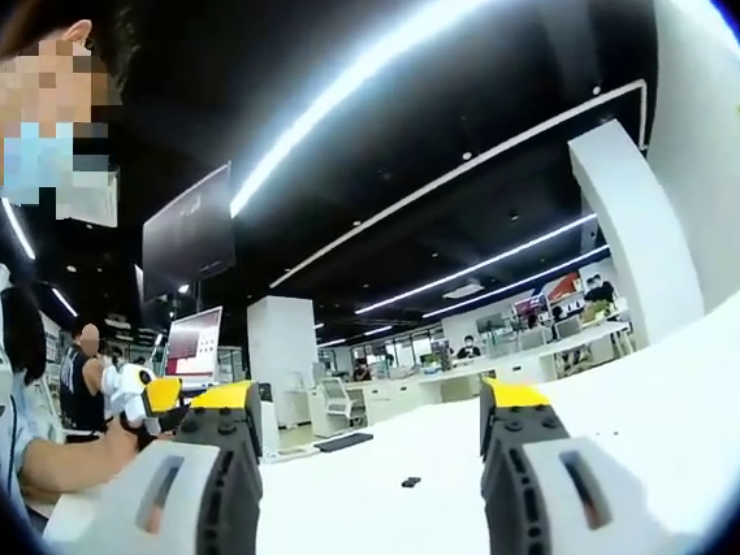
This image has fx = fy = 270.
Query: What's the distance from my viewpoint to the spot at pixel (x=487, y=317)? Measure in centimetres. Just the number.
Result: 492.4
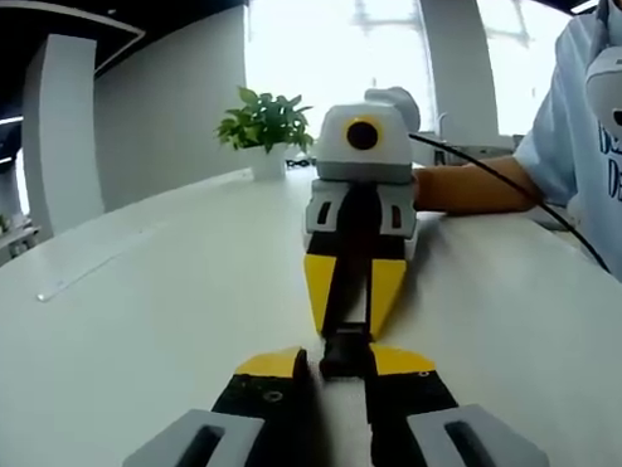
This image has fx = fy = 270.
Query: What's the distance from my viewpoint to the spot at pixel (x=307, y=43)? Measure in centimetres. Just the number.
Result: 213.8
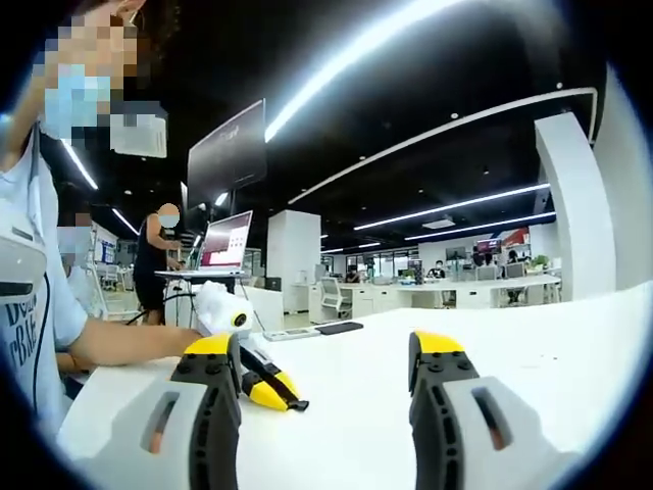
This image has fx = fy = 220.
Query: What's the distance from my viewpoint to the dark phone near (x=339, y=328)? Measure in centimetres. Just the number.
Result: 66.1
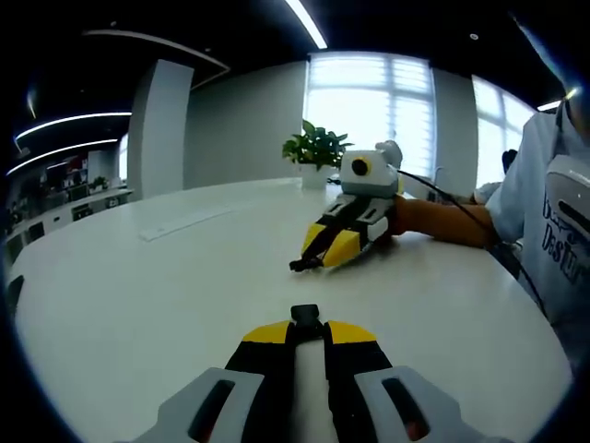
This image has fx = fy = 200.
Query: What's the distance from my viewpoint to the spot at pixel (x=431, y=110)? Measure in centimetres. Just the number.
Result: 173.6
